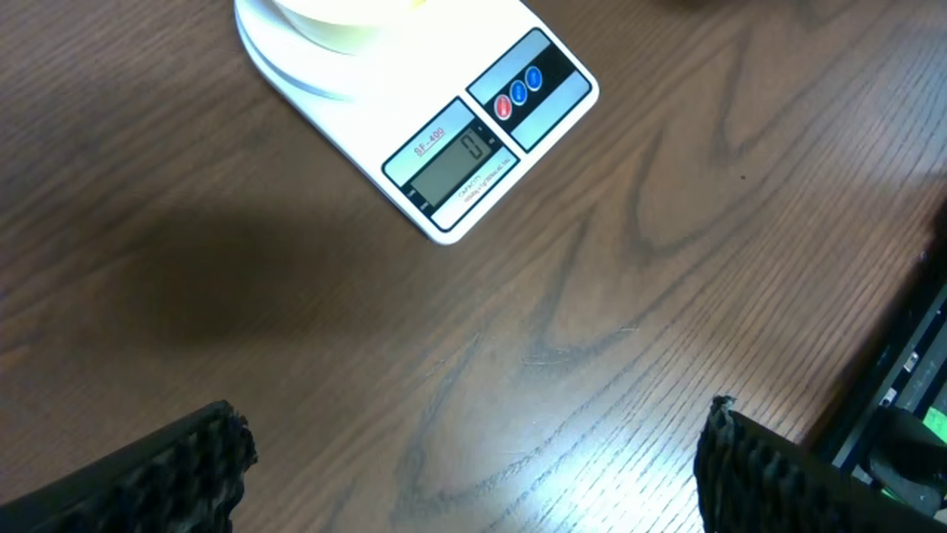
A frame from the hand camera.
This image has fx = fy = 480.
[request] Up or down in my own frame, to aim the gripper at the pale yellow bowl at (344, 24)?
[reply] Up
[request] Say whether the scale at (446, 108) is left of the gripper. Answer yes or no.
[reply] Yes
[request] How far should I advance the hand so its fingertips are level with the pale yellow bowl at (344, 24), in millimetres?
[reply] 184 mm
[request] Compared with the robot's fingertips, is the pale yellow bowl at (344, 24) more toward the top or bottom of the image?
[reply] Top
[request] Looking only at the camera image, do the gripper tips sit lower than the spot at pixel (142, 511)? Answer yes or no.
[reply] No
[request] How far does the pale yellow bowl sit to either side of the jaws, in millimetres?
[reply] 63 mm to the left
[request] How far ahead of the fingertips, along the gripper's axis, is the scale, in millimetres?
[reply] 231 mm
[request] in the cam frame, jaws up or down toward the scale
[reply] Up
